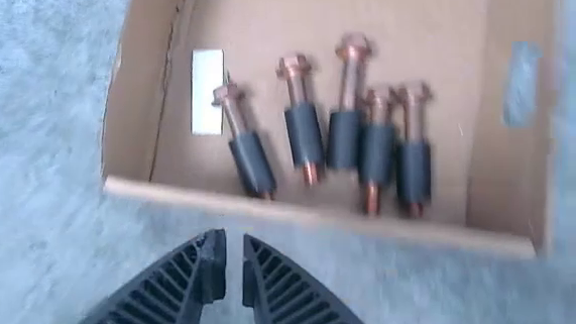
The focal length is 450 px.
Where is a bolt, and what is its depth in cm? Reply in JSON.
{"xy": [352, 49], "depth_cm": 26.2}
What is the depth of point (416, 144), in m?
0.25
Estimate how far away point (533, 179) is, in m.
0.21
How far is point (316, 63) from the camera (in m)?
0.27
